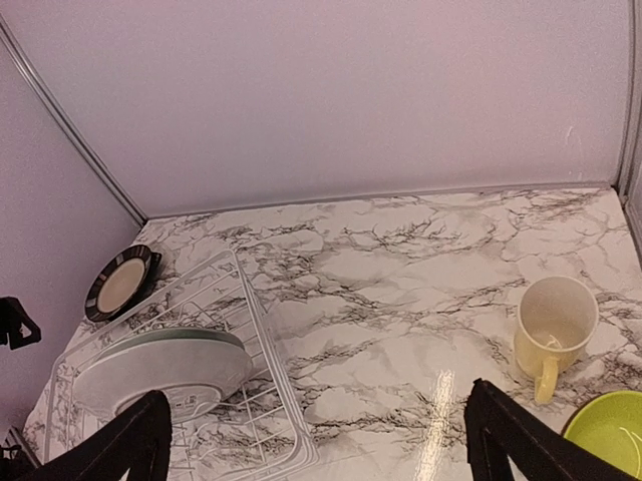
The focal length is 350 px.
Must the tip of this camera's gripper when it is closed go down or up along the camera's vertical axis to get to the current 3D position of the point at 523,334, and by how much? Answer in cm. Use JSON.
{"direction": "down", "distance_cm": 3.2}

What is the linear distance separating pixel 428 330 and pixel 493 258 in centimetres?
13.8

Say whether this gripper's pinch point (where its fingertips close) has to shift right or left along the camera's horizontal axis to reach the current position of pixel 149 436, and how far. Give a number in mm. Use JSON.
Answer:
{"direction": "left", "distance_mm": 47}

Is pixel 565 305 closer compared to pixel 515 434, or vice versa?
pixel 515 434

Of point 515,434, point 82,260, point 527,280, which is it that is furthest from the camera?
point 82,260

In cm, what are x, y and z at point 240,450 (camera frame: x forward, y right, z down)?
(37.6, -9.2, 27.0)

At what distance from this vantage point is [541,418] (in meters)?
0.270

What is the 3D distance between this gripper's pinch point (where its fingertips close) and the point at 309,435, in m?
0.324

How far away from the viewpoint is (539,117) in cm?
41.1

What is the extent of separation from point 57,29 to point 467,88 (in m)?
0.847

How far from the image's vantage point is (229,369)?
0.346 meters

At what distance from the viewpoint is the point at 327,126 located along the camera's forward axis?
22.06 inches

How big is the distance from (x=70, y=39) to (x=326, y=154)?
0.640 meters

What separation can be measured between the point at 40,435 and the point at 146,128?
743mm

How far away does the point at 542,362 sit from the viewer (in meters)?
0.243

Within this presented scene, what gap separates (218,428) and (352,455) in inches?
7.52

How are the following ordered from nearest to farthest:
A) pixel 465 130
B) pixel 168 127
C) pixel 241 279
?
1. pixel 465 130
2. pixel 241 279
3. pixel 168 127

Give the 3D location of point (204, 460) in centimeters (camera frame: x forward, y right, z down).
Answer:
(37.9, -14.4, 29.6)

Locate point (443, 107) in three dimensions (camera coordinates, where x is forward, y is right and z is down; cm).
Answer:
(46.3, 19.5, -19.3)

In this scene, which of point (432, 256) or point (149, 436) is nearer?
point (149, 436)

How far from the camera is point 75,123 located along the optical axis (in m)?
0.760

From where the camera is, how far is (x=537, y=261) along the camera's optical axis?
0.395 m

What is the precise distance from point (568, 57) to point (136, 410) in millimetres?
547

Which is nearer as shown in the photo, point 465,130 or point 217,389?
point 217,389

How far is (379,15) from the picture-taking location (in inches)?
15.44

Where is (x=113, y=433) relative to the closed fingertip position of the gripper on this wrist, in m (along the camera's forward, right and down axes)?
(-0.027, -0.050, -0.003)

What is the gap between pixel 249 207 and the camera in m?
0.768
